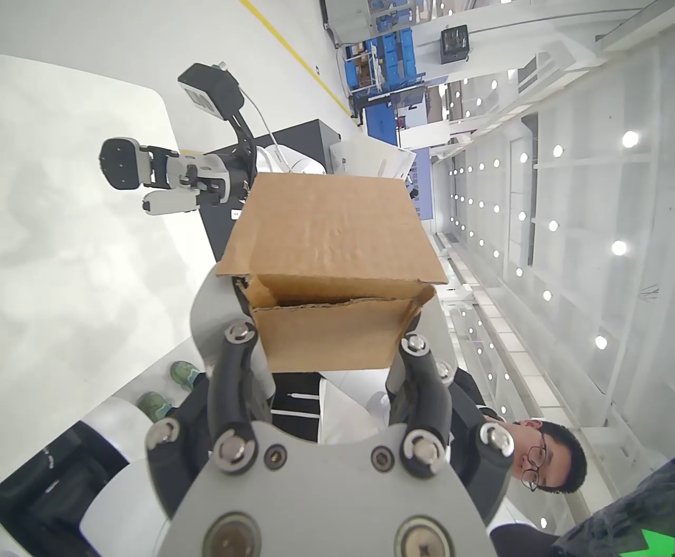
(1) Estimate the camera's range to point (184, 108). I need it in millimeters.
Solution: 1484 mm
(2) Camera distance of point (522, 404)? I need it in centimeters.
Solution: 514.6 cm
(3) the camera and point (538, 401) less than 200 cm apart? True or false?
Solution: False
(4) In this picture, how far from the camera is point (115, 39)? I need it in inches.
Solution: 42.2 in
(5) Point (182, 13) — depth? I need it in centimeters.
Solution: 144.6 cm
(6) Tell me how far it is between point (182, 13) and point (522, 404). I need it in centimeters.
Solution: 762.9 cm
